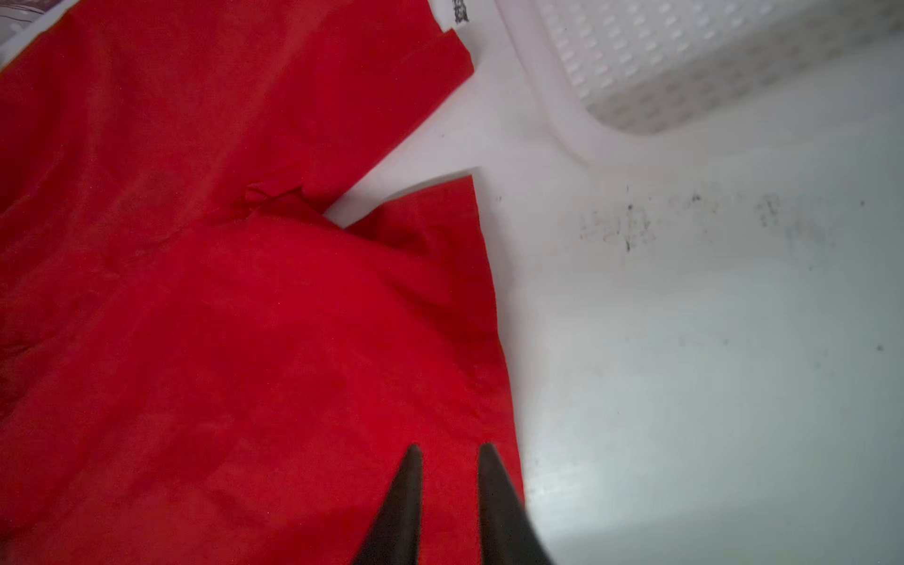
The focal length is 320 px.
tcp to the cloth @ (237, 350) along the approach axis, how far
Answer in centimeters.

The approach-axis offset between the TCP and the cloth @ (237, 350) is 12.9 cm.

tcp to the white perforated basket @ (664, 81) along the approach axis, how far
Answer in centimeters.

The approach-axis offset between the TCP and the white perforated basket @ (664, 81) is 17.2 cm.

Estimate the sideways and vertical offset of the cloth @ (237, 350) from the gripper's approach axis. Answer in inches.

The in-plane displacement from the gripper axis to the cloth @ (237, 350) amounts to 6.2 in left and 2.5 in down.

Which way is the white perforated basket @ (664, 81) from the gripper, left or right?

To line up with the white perforated basket @ (664, 81), the gripper must shift right.

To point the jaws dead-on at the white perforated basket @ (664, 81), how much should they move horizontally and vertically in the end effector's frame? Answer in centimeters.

The alignment correction needed for the white perforated basket @ (664, 81) in the gripper's own frame is 14.0 cm right and 10.2 cm up.

